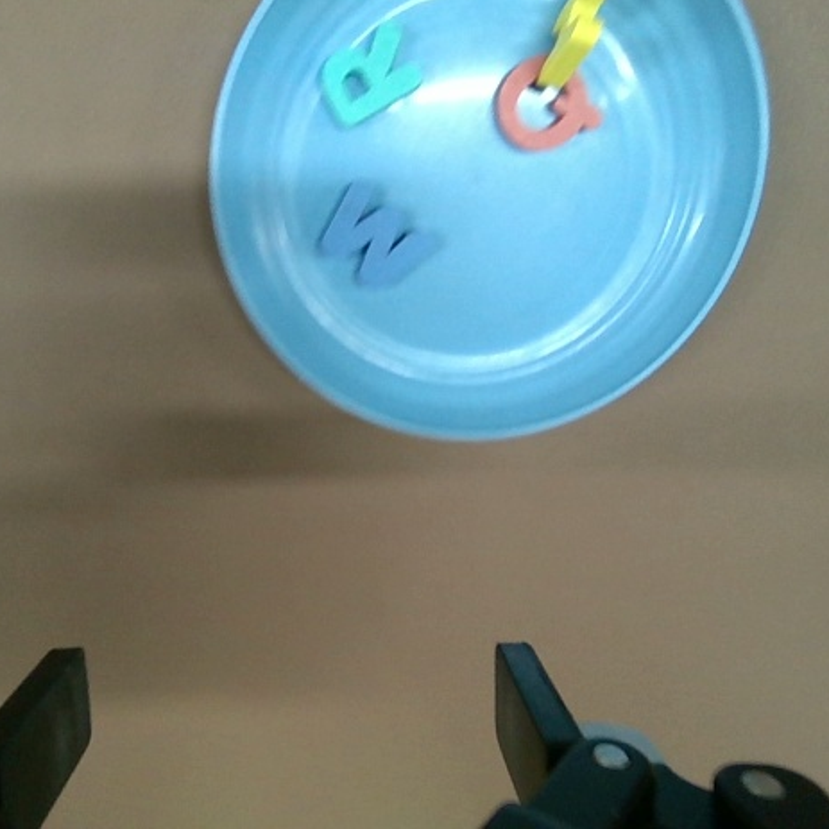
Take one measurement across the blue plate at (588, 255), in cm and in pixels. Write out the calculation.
Actual size ≈ 19.6 cm
Edges: (213, 205), (758, 205)
Size in pixels = 758 − 213 = 545 px
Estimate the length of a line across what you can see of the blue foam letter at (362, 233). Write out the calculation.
Actual size ≈ 3.8 cm
Edges: (336, 211), (409, 272)
Size in pixels = √((409 − 336)² + (272 − 211)²) = 95 px
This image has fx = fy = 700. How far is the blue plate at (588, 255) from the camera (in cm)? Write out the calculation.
Depth = focal length × actual size ÷ size in pixels = 700 × 19.6 ÷ 545 = 25.2 cm
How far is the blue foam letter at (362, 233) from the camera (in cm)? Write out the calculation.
Depth = focal length × actual size ÷ size in pixels = 700 × 3.8 ÷ 95 = 28.0 cm
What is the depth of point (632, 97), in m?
0.253
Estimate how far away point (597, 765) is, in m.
0.102
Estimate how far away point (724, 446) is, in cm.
30.9
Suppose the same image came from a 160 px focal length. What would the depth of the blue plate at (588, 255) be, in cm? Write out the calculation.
Depth = focal length × actual size ÷ size in pixels = 160 × 19.6 ÷ 545 = 5.8 cm
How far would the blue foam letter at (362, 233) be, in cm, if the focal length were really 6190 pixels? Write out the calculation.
Depth = focal length × actual size ÷ size in pixels = 6190 × 3.8 ÷ 95 = 247.6 cm
